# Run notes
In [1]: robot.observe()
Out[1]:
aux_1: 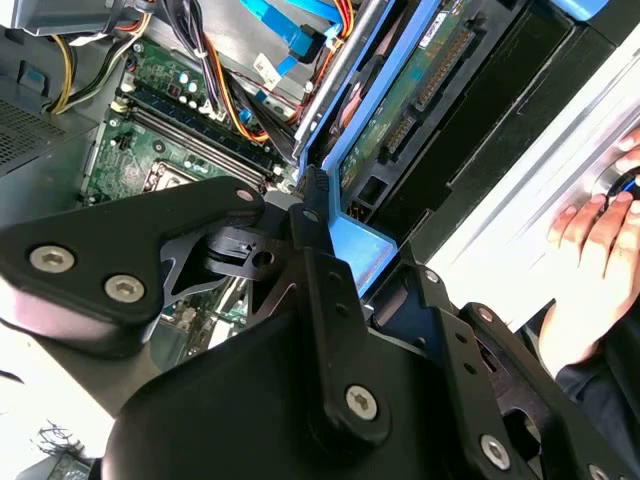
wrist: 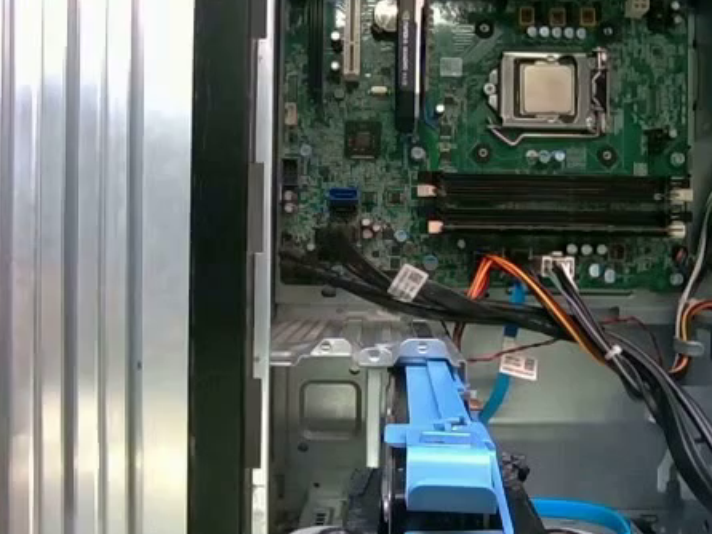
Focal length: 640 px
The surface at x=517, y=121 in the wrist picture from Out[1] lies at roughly 37 centimetres from the camera.
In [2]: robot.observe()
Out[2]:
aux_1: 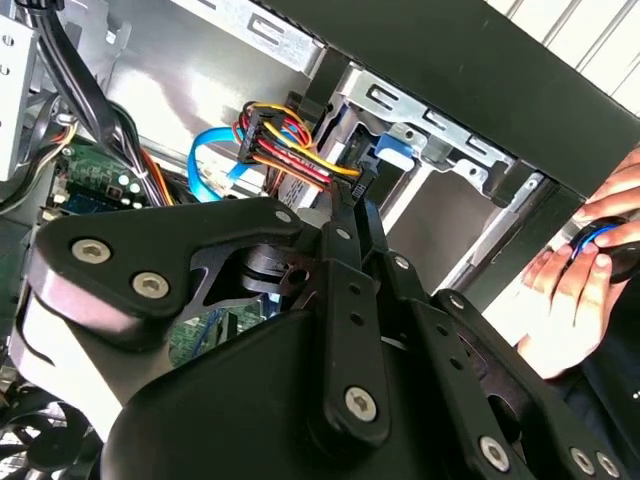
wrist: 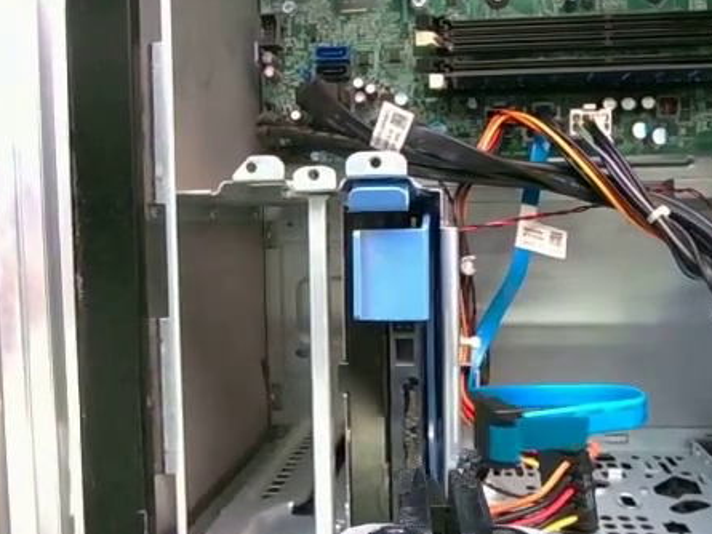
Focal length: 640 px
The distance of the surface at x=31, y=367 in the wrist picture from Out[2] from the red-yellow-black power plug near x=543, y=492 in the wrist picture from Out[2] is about 31 centimetres.
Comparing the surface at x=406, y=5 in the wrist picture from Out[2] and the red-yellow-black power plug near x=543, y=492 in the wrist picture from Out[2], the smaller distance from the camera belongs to the red-yellow-black power plug near x=543, y=492 in the wrist picture from Out[2].
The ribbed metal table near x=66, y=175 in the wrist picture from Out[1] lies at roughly 40 centimetres from the camera.
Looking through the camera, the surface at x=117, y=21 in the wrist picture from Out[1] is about 40 centimetres away.
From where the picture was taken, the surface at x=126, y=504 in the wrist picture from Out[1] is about 40 centimetres away.
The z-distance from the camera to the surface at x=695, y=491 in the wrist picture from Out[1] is 27 centimetres.
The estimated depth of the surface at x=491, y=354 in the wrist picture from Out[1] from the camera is 34 centimetres.
